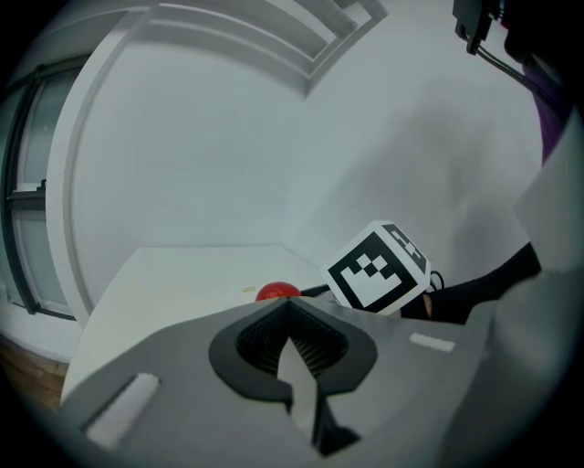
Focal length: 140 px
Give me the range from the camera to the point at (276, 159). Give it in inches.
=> 23.6 inches.
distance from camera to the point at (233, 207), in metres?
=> The depth is 0.543 metres.
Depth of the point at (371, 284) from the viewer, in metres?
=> About 0.101 metres from the camera.
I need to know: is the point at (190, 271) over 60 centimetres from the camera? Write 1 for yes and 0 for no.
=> 0
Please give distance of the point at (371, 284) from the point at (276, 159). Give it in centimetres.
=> The distance is about 64.8 centimetres.
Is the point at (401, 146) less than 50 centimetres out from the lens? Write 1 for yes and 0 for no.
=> 1
